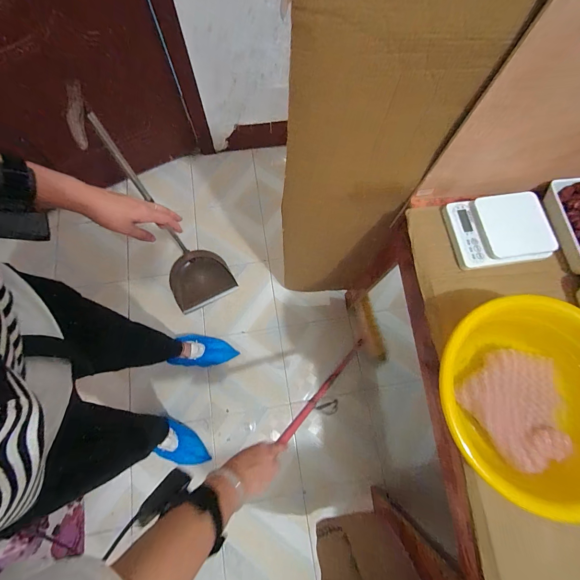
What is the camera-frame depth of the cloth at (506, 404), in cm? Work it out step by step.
Edge pixels: (484, 356), (567, 457)
Physical size across the view: about 20.4 cm
Apparent size = sqrt((567 - 484)^2 + (457 - 356)^2) = 131 px
Focal length: about 300 px
Depth = focal length * physical size / apparent size = 300 * 20.4 / 131 = 46.7 cm
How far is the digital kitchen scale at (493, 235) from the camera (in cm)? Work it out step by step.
Edge pixels: (449, 238), (550, 224)
Physical size across the view: about 19.0 cm
Apparent size = sqrt((550 - 449)^2 + (238 - 224)^2) = 102 px
Depth = focal length * physical size / apparent size = 300 * 19.0 / 102 = 55.9 cm
